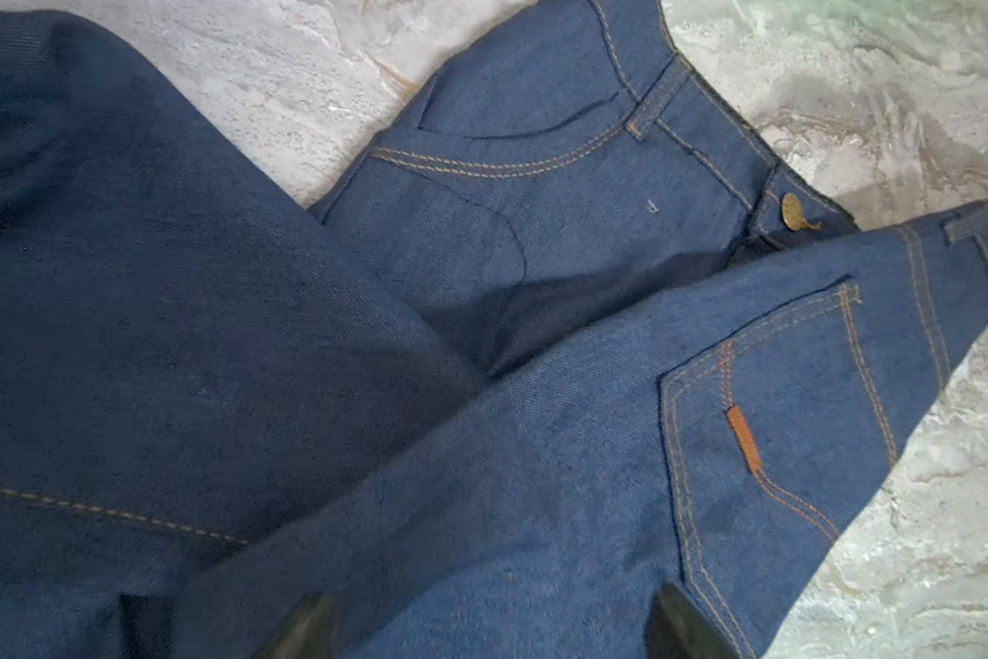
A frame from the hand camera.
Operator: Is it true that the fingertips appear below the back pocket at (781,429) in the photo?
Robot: Yes.
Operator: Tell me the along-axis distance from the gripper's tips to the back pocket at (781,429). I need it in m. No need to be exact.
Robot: 0.13 meters.
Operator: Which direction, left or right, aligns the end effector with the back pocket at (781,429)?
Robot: Right.
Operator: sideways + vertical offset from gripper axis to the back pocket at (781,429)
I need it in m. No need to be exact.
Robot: Right by 0.14 meters and down by 0.05 meters.
